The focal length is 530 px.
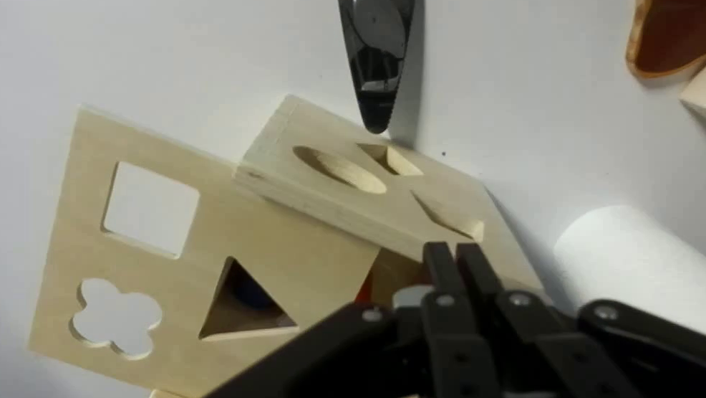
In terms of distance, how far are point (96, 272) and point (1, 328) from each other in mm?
248

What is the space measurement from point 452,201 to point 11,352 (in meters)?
0.37

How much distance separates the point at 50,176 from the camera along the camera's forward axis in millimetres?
360

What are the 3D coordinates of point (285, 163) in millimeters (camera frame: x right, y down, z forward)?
(-28, -15, 218)

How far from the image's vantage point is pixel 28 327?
0.41 meters

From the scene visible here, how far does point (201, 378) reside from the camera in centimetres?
25.3

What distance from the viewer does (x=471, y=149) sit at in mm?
342

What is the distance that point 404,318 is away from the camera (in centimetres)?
12.9

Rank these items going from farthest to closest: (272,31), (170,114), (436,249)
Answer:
1. (170,114)
2. (272,31)
3. (436,249)

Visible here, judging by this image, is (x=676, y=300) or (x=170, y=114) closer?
(x=676, y=300)

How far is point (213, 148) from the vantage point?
34.7 cm

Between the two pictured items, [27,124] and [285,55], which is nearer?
[285,55]

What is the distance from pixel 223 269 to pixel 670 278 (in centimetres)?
22.7

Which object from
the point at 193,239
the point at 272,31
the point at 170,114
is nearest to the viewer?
the point at 193,239

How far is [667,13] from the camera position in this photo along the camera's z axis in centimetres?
30.2

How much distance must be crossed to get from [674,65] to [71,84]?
0.37 metres

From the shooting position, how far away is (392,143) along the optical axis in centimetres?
33.4

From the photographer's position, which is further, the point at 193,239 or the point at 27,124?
the point at 27,124

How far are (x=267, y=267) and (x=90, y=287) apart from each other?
0.23m

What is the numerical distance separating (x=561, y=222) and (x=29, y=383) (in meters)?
0.44

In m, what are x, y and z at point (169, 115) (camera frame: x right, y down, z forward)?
(-0.118, -0.053, 0.340)

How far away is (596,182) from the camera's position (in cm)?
34.8

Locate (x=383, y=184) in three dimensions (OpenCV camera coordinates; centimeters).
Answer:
(1.5, -0.7, 25.1)
